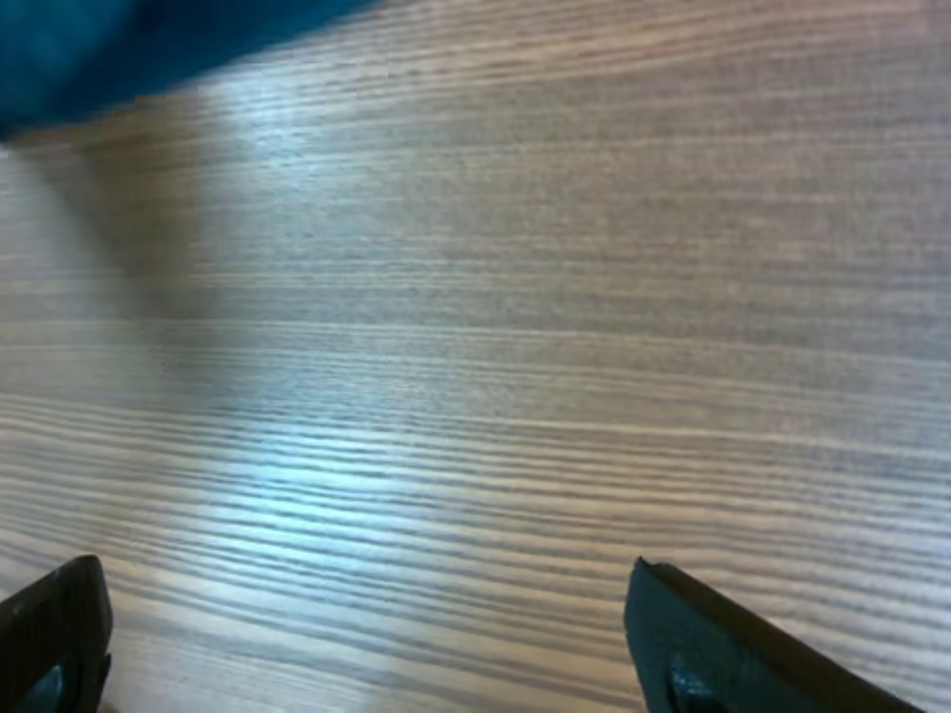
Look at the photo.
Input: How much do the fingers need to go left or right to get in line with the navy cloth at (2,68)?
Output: Left by 161 mm
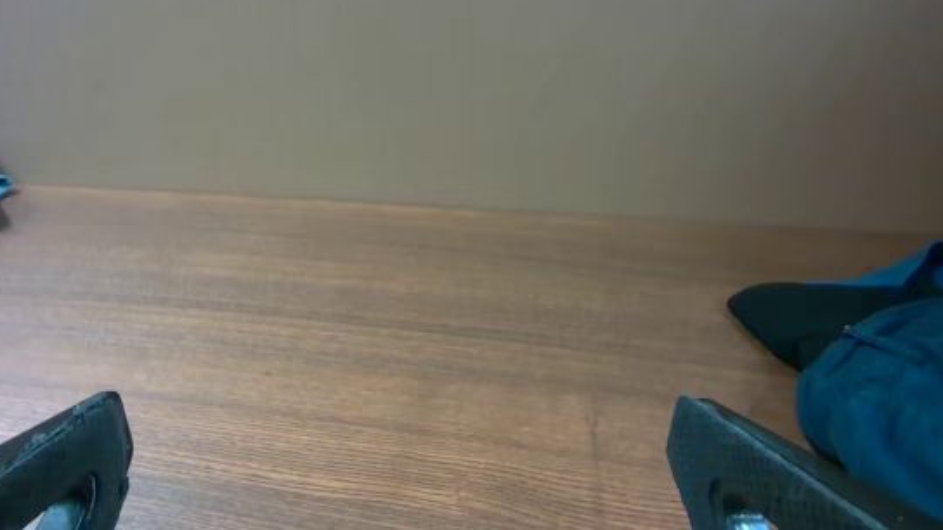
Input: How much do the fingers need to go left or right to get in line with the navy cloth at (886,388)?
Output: Right by 252 mm
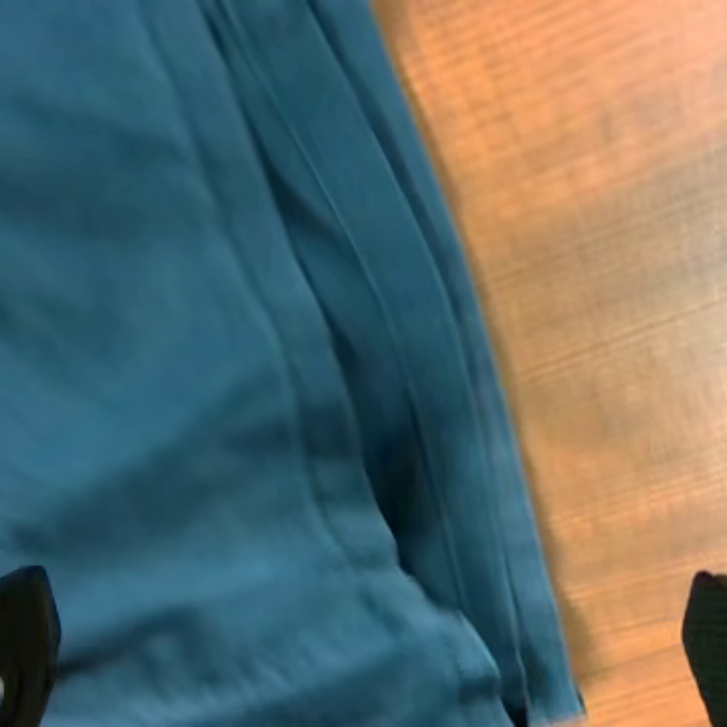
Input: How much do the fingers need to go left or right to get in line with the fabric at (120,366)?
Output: Left by 64 mm
